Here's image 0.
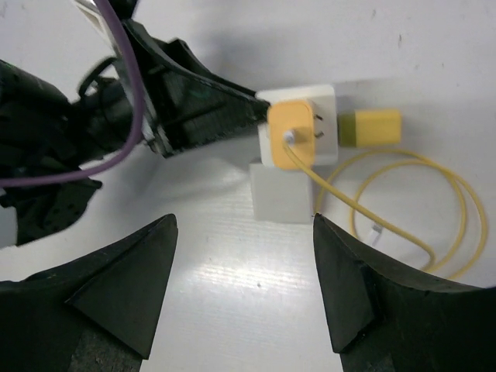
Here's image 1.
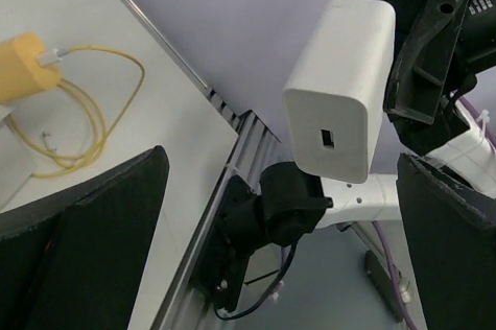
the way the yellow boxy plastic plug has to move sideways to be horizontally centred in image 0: left.
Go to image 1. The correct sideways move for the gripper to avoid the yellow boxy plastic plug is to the right.
